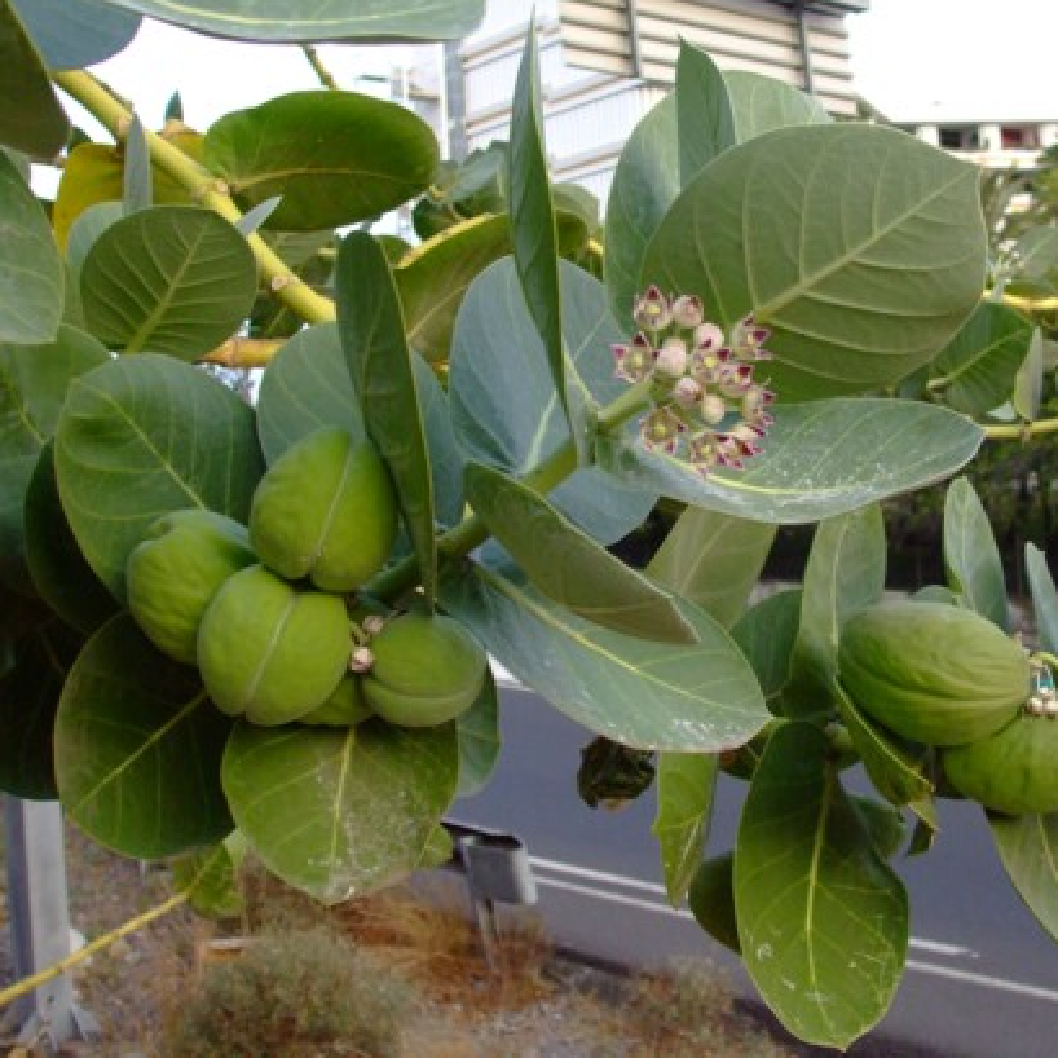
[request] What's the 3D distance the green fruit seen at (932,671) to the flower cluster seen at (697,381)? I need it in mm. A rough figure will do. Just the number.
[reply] 244
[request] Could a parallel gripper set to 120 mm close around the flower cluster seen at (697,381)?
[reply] yes
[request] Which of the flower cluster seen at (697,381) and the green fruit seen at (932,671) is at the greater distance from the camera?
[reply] green fruit
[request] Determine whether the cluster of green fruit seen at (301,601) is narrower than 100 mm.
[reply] no
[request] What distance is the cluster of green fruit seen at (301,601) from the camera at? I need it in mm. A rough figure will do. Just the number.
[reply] 915
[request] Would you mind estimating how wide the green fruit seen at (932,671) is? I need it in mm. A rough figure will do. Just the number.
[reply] 63
